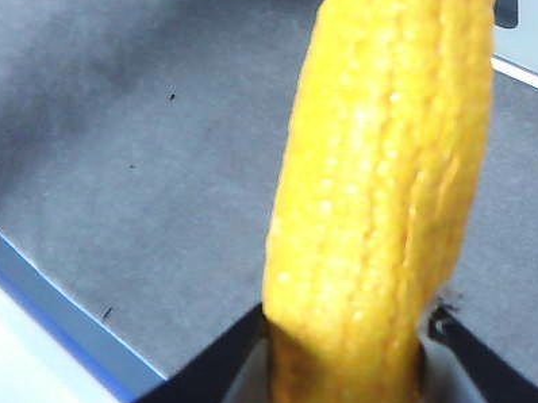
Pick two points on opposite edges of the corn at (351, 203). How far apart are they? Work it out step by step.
Actual size: about 3.7 cm
Edge pixels: (278, 187), (465, 228)
Apparent size = sqrt((465 - 278)^2 + (228 - 187)^2) = 191 px
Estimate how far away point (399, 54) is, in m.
0.103
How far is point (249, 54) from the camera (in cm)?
44.0
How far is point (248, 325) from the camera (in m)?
0.115
